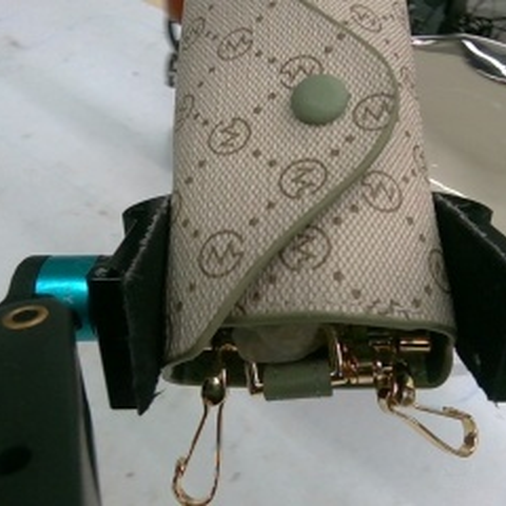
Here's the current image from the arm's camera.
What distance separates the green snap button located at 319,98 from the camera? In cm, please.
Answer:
9
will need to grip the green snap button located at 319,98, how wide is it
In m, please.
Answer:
0.01
